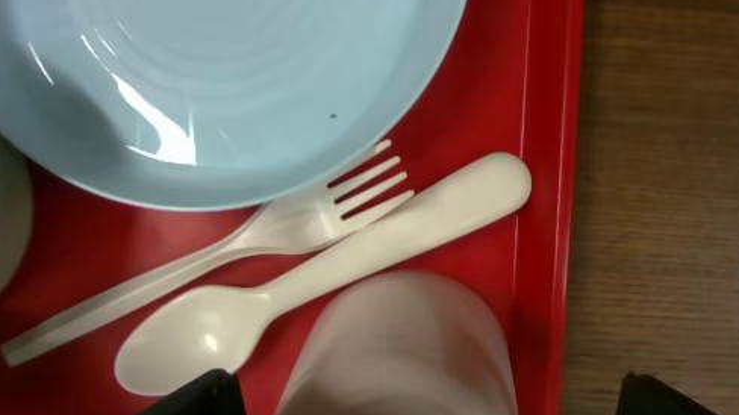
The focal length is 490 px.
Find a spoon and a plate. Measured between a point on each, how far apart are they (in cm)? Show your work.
Spoon: at (197, 336), depth ~ 17.4 cm
Plate: at (194, 71), depth ~ 18.1 cm
Difference across the image ~ 9.6 cm
Depth difference = 18.1 - 17.4 = 0.7 cm
Straight-line distance = sqrt(difference across the image**2 + depth difference**2) = sqrt(9.6**2 + 0.7**2) = 9.6 cm
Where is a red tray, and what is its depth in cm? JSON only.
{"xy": [35, 408], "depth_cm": 18.3}
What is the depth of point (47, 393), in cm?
18.3
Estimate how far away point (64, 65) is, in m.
0.179
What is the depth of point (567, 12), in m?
0.168
